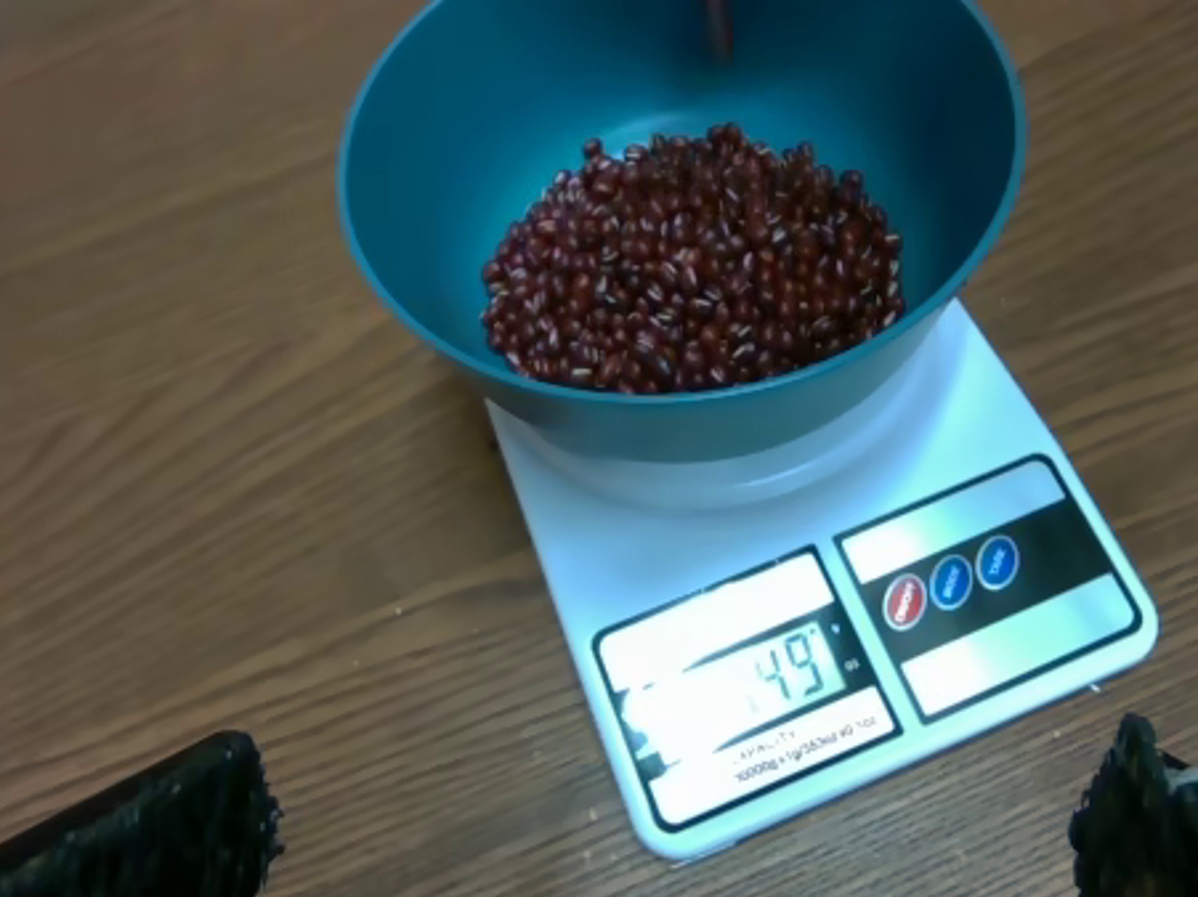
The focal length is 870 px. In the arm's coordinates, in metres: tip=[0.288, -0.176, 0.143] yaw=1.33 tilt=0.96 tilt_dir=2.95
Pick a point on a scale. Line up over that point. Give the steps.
Scale: pixel (1013, 436)
Where the gripper would land: (732, 879)
Error right in the picture ~ 0.085 m
Error up in the picture ~ 0.117 m
Picture right, in the arm's axes = (cos(yaw), sin(yaw)) = (cos(1.33), sin(1.33)) = (0.238, 0.971)
Picture up, in the arm's axes = (-sin(yaw), cos(yaw)) = (-0.971, 0.238)
Move = error right * picture right + error up * picture up = 0.085 * (0.238, 0.971) + 0.117 * (-0.971, 0.238) = (-0.093, 0.110) m
New position = tip + move = (0.288, -0.176) + (-0.093, 0.110) = (0.195, -0.066) m
Distance to move = sqrt((-0.093)**2 + 0.110**2) = 0.144 m
Already lined up (within 0.02 m)? 0.144 >= 0.02, so no
